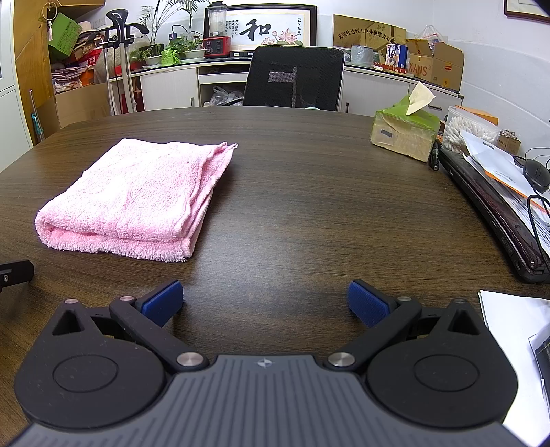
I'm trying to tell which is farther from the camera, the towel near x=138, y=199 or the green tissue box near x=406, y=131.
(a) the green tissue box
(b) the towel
(a) the green tissue box

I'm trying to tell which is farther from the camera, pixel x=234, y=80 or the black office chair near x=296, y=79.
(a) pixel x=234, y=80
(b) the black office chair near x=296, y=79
(a) pixel x=234, y=80

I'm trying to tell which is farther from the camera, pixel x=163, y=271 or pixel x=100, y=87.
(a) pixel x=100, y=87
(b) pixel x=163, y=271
(a) pixel x=100, y=87

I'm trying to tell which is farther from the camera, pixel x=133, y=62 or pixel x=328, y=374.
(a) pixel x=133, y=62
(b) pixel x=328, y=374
(a) pixel x=133, y=62

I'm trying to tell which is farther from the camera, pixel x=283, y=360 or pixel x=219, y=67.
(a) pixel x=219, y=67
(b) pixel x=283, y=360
(a) pixel x=219, y=67

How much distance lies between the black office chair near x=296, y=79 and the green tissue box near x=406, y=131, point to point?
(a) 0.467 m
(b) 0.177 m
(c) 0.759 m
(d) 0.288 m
(c) 0.759 m

